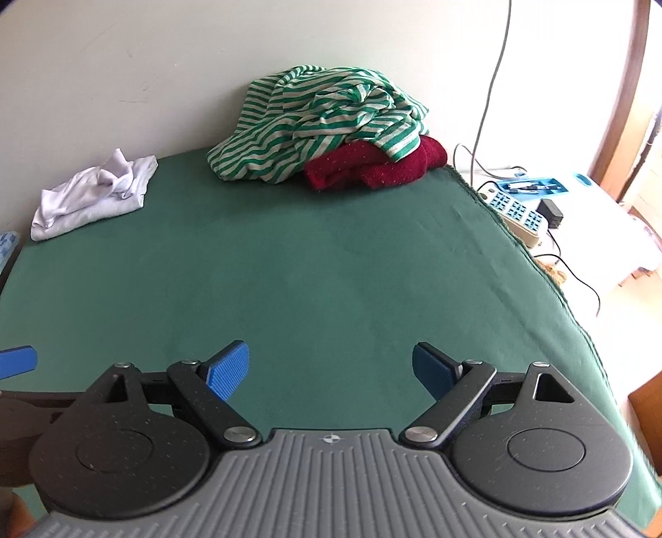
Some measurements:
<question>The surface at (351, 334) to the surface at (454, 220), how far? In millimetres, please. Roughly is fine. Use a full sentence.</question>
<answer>The estimated distance from the surface at (454, 220) to the surface at (351, 334) is 187 millimeters.</answer>
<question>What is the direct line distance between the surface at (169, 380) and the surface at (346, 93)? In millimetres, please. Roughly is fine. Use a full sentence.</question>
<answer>The surface at (346, 93) lies at a distance from the surface at (169, 380) of about 353 millimeters.</answer>
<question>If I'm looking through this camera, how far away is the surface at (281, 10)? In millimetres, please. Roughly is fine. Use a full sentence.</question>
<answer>Seen from the camera, the surface at (281, 10) lies at a depth of 344 millimeters.</answer>
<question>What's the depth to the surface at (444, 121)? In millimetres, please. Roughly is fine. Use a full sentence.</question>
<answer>From where the picture was taken, the surface at (444, 121) is about 586 millimeters away.</answer>
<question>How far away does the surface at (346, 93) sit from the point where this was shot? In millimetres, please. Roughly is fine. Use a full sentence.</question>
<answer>The camera is separated from the surface at (346, 93) by 324 millimeters.</answer>
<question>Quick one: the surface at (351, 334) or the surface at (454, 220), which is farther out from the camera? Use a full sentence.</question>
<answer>Comparing the surface at (351, 334) and the surface at (454, 220), the more distant object is the surface at (454, 220).</answer>
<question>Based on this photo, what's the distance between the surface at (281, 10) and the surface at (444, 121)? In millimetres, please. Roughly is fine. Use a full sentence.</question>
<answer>In the real scene, the surface at (281, 10) and the surface at (444, 121) are separated by 409 millimeters, point to point.</answer>
